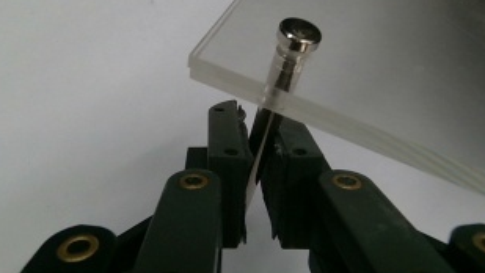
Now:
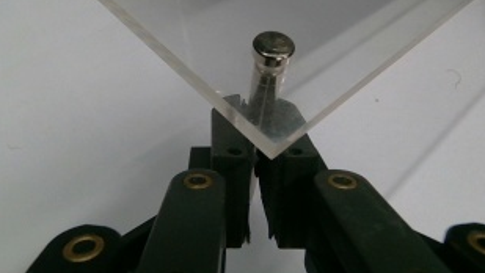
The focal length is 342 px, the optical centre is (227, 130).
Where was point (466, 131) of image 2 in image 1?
out of view
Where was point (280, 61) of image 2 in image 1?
moved
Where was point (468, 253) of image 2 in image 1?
on the gripper
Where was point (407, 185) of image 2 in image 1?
out of view
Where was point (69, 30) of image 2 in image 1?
hidden
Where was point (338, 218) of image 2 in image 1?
on the gripper
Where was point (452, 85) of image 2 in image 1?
out of view
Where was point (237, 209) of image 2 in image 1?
on the gripper
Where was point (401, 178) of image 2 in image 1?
out of view
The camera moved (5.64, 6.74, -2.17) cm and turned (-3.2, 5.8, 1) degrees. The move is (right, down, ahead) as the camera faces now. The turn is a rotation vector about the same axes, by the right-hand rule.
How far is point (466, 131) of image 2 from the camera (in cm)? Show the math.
In image 1: out of view, so can't triangulate
Depth ≈ 15.7 cm
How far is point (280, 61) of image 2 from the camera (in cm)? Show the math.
In image 1: it moved, so can't triangulate
Depth ≈ 9.2 cm
